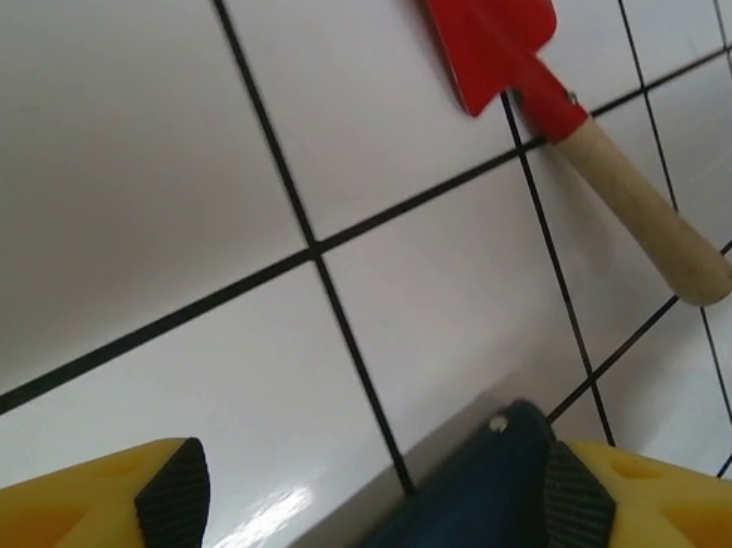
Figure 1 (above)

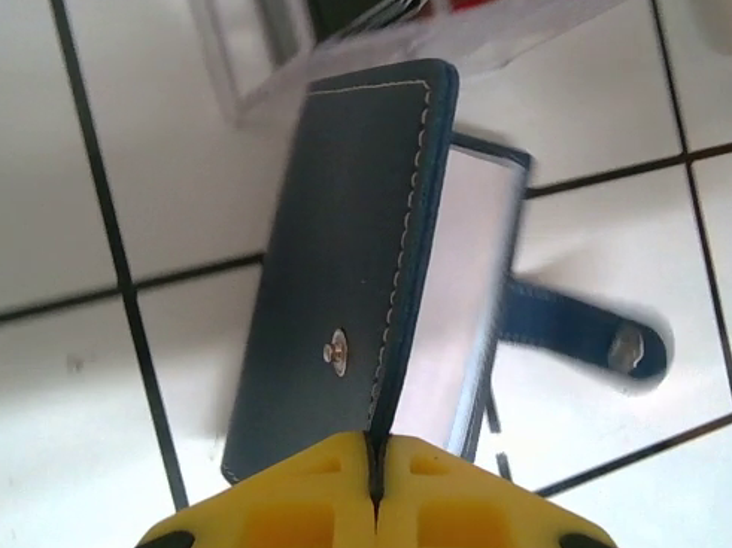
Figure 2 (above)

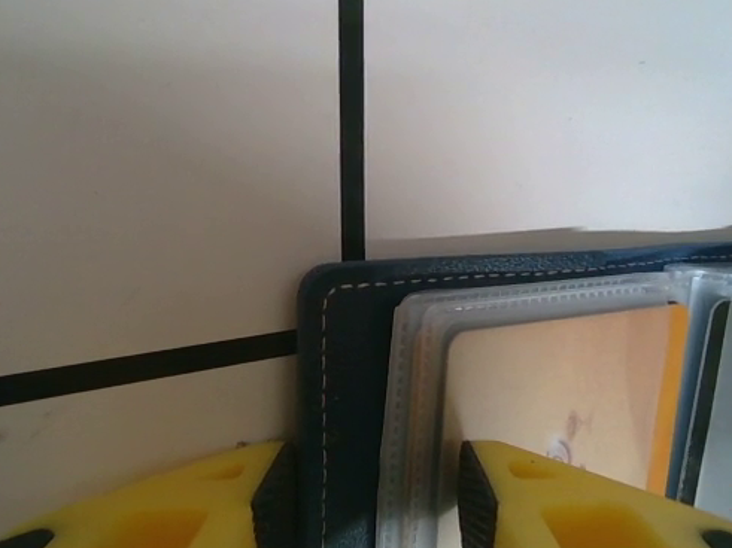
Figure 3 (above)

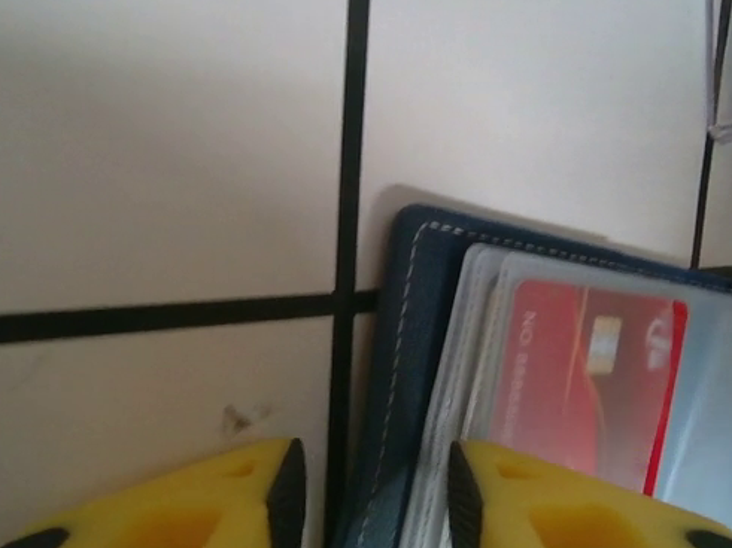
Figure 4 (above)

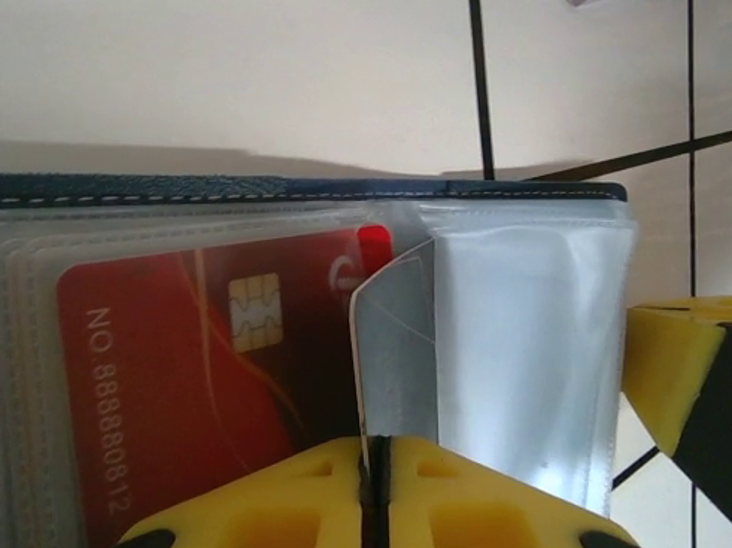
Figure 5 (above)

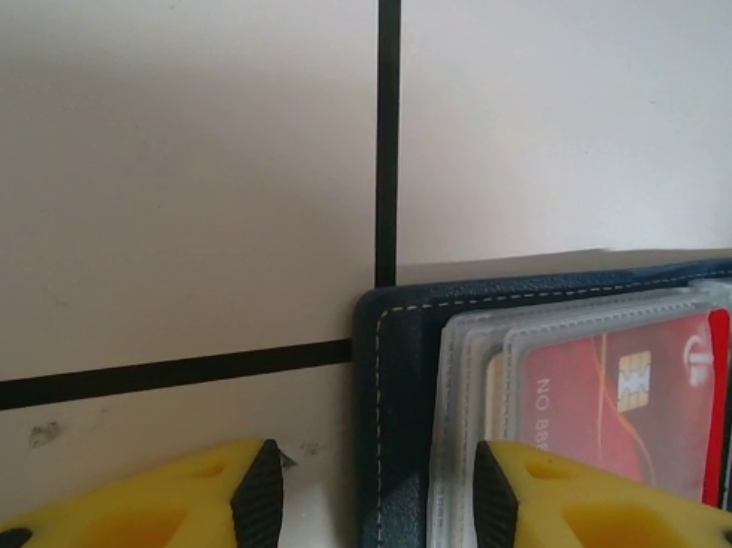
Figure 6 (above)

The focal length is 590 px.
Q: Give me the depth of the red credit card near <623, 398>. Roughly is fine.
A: Roughly 11 cm.
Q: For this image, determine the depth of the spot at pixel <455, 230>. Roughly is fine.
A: Roughly 10 cm.
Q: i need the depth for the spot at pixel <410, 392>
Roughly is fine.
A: Roughly 10 cm.
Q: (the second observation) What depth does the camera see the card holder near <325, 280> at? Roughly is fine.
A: Roughly 12 cm.
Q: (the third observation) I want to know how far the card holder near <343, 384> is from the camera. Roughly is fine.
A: Roughly 9 cm.
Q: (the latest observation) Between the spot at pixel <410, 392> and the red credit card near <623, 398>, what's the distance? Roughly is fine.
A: Roughly 4 cm.
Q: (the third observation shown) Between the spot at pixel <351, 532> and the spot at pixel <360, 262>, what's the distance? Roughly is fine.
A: Roughly 4 cm.
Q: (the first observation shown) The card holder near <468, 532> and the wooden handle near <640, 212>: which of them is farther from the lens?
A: The wooden handle.
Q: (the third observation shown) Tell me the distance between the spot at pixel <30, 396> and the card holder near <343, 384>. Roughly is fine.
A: Roughly 4 cm.
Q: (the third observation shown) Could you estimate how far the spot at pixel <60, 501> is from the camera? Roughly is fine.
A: Roughly 8 cm.
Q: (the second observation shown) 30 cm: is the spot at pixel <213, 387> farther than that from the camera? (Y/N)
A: N.
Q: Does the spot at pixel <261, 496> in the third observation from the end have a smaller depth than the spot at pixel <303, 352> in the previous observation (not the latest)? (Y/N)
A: Y.
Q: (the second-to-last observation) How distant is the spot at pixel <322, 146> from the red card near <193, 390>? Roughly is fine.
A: Roughly 5 cm.
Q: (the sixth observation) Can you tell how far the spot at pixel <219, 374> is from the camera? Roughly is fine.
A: Roughly 9 cm.
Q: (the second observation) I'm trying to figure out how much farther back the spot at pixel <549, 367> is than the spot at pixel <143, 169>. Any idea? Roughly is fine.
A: Roughly 4 cm.
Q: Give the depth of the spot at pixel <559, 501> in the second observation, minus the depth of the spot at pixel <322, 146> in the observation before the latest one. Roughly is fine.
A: 10 cm.
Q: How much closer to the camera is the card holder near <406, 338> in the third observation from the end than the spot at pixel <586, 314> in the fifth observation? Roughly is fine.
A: 5 cm.
